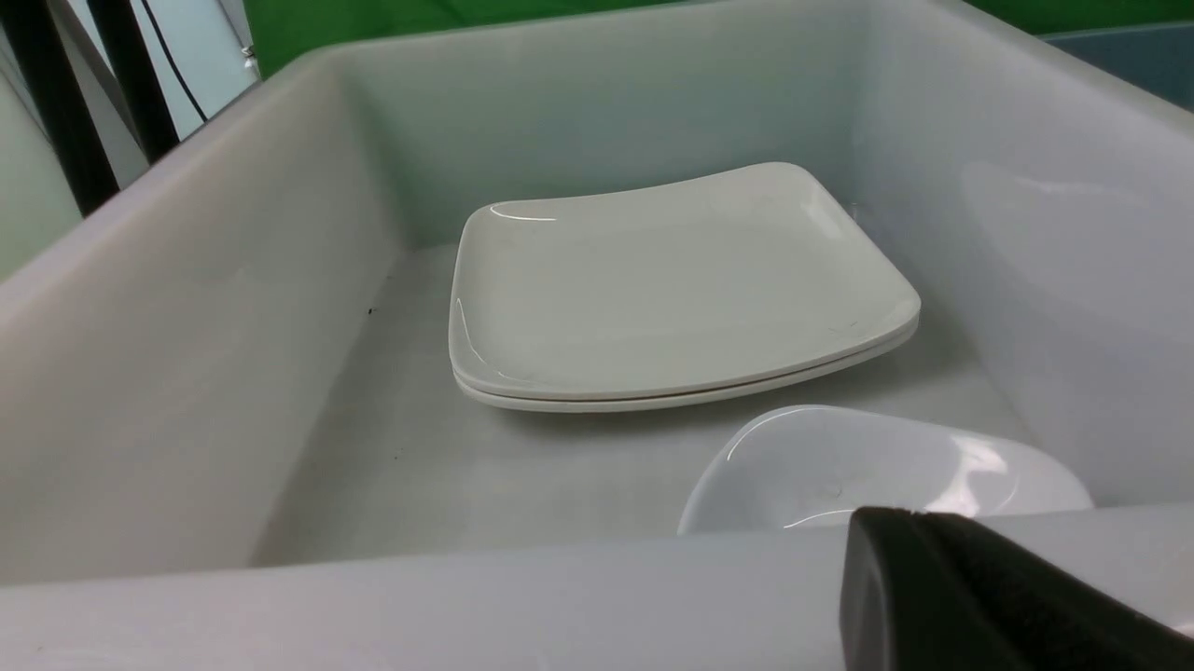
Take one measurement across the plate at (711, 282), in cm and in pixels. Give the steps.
Physical span ≈ 23.4 cm
Opposite edges: (449, 319), (883, 255)
Apparent span = √((883 - 449)² + (319 - 255)²) = 439 px
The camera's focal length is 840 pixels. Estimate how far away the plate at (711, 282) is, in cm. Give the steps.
Depth = focal length × physical span / apparent span = 840 × 23.4 / 439 = 44.8 cm
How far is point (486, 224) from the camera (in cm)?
56.1
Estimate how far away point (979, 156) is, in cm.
39.8
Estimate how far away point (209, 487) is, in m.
0.342
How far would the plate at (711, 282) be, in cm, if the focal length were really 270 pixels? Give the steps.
Depth = focal length × physical span / apparent span = 270 × 23.4 / 439 = 14.4 cm
